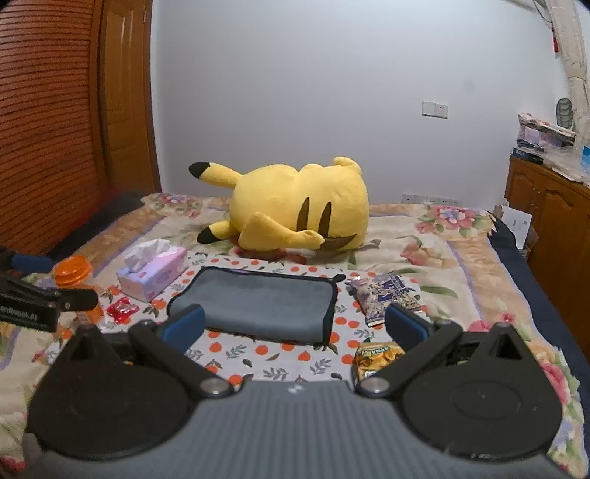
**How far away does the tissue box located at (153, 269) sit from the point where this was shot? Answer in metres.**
0.516 metres

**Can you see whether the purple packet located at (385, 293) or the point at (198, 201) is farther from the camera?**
the point at (198, 201)

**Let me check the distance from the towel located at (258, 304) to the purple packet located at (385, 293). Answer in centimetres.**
24.0 centimetres

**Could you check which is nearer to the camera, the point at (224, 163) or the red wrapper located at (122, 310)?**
the red wrapper located at (122, 310)

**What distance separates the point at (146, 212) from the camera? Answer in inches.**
36.5 inches

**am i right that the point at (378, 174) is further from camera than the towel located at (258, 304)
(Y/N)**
Y

